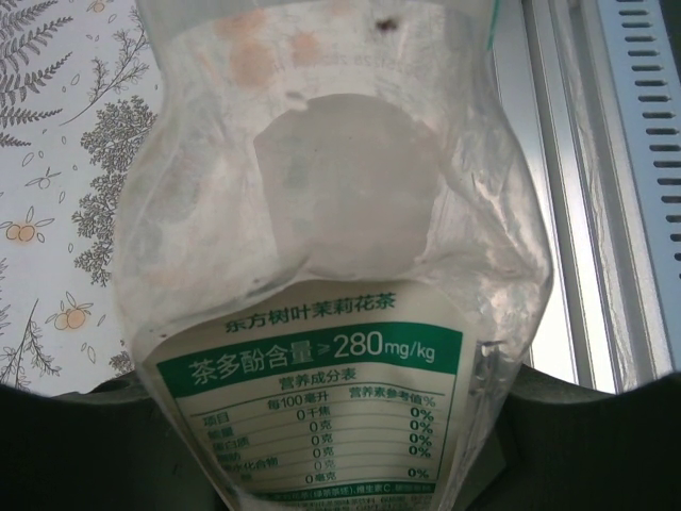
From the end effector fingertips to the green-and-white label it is eight centimetres.
